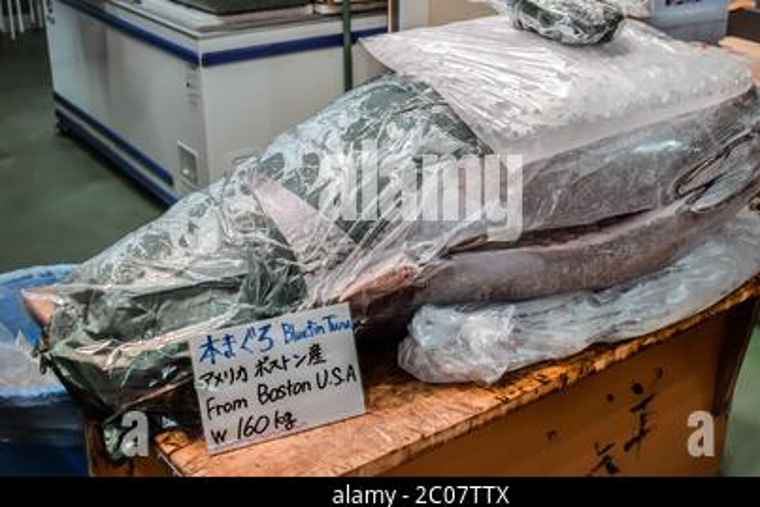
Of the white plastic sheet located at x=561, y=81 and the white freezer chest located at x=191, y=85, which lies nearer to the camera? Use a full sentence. The nearer to the camera, of the white plastic sheet located at x=561, y=81 and the white freezer chest located at x=191, y=85, is the white plastic sheet.
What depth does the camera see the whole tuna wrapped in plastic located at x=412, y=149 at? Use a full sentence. From the viewpoint of this photo, the whole tuna wrapped in plastic located at x=412, y=149 is 107.0in away.
